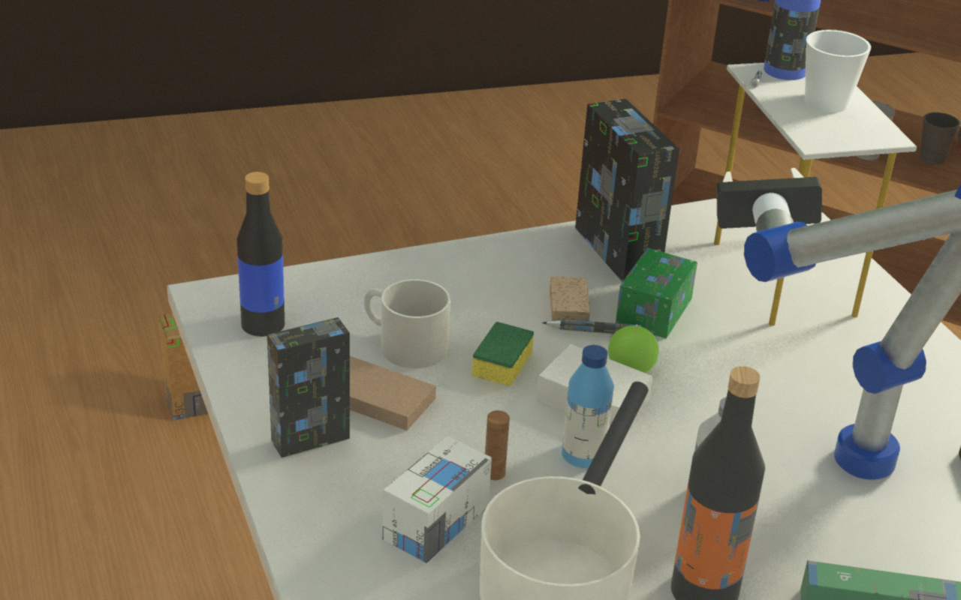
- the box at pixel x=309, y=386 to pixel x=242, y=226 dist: 29 centimetres
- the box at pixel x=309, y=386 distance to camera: 174 centimetres
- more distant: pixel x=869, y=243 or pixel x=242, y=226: pixel x=242, y=226
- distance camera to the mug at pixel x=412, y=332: 191 centimetres
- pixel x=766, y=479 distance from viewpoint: 179 centimetres
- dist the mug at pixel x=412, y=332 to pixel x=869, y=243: 61 centimetres
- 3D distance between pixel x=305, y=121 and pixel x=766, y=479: 289 centimetres
